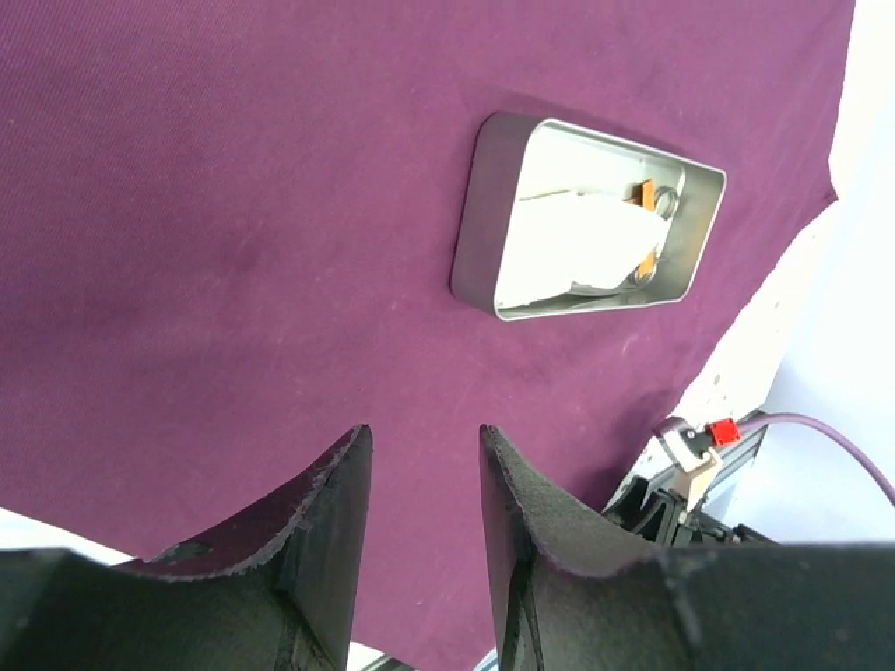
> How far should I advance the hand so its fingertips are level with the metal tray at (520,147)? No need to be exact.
0.12 m
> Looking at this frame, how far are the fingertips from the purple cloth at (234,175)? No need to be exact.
0.10 m
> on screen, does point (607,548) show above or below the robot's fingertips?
below
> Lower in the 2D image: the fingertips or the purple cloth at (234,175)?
the fingertips
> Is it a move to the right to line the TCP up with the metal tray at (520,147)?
yes
